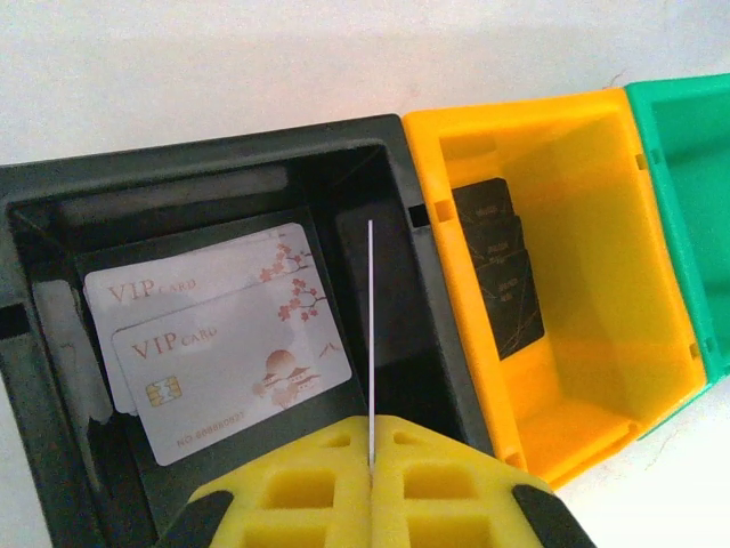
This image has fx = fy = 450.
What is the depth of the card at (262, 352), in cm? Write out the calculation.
Physical size ≈ 8.4 cm
Edge pixels: (134, 400), (335, 325)
Apparent size = sqrt((335 - 134)^2 + (400 - 325)^2) = 215 px
Depth = focal length * physical size / apparent size = 450 * 8.4 / 215 = 17.6 cm
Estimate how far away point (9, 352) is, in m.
0.095
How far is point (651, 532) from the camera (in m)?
0.288
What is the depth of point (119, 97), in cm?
18.0
